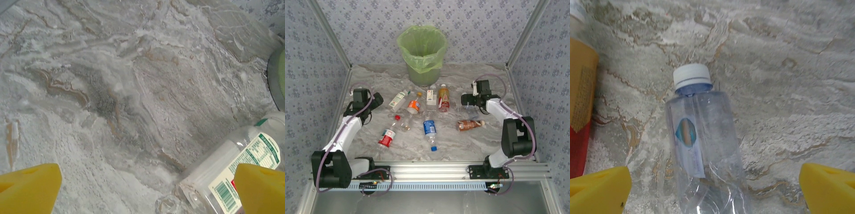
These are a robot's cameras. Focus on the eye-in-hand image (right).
Moving forward 50 mm along where it's aimed, does the hand stay short of the tall orange-red bottle located at (581, 89)?
(A) Yes
(B) No
A
What planar nudge makes the fingers point straight at the tall orange-red bottle located at (581, 89)?
(A) left by 116 mm, down by 22 mm
(B) right by 116 mm, up by 22 mm
(C) left by 116 mm, up by 22 mm
(D) right by 116 mm, down by 22 mm
C
